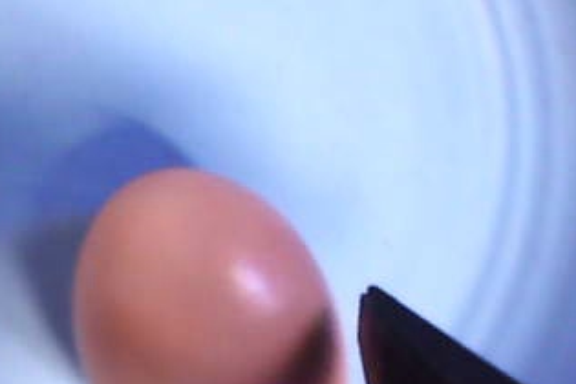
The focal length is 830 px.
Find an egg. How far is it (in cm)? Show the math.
Position in the image: (205, 322)
Edges: (88, 379), (330, 299)
Size in the image = √((330 − 88)² + (379 − 299)²) = 255 px
Physical size ≈ 4.6 cm
Distance from the camera = focal length × physical size ÷ size in the image = 830 × 4.6 ÷ 255 = 15.0 cm
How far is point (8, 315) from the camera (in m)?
0.16
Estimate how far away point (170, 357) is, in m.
0.14
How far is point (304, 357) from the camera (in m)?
0.14
